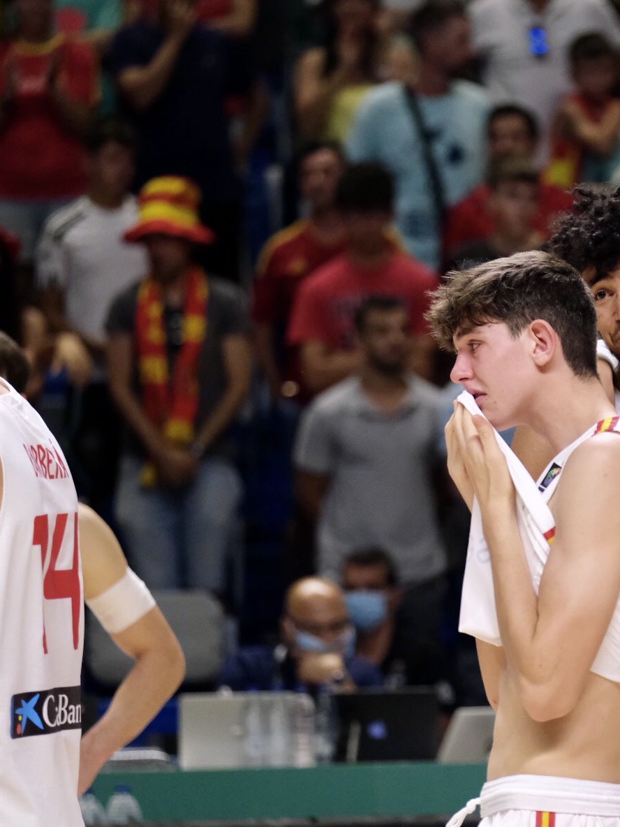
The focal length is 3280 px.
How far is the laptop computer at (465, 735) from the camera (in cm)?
1283.6
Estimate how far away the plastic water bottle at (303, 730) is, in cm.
1343.7
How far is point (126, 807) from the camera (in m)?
11.70
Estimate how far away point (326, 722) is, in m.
13.55
